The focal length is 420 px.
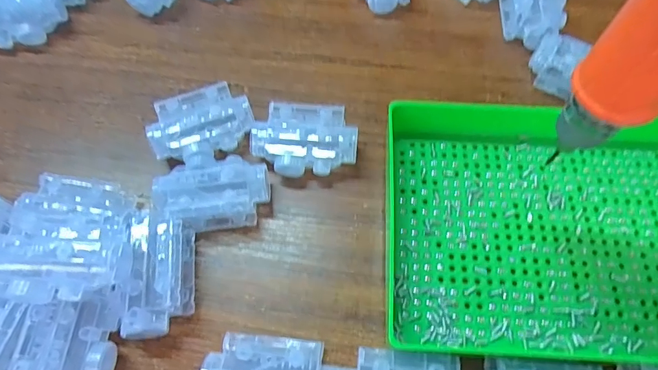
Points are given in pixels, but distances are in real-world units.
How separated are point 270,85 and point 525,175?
19.2cm

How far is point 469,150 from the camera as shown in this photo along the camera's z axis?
0.284m

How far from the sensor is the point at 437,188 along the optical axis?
0.888ft

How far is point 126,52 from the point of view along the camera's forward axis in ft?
1.096

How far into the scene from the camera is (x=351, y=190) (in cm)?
28.2

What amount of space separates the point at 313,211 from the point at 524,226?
13.2cm

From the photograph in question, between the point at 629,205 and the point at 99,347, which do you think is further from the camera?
the point at 629,205

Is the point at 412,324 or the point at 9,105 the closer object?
the point at 412,324

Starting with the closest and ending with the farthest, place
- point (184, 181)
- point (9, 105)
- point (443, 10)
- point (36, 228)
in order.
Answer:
1. point (36, 228)
2. point (184, 181)
3. point (9, 105)
4. point (443, 10)

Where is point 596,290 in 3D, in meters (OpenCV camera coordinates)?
(0.152, 0.060, 0.240)

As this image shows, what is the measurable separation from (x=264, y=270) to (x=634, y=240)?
224 mm

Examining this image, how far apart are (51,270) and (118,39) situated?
207mm

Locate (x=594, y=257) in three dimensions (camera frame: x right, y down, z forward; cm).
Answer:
(15.6, 4.3, 24.9)

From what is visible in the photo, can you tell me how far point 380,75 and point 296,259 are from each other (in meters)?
0.156

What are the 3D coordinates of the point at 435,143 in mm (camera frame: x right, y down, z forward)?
(72, -28, 286)

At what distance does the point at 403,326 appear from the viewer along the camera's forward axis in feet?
0.768

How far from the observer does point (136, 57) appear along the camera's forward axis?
1.086 ft

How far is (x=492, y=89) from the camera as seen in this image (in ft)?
1.050

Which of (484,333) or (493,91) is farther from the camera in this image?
(493,91)

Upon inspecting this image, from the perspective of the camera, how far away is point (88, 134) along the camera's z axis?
301 mm

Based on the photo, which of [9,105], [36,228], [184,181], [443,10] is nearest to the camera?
[36,228]

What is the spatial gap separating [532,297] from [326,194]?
13.8cm

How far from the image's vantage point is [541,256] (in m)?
0.250
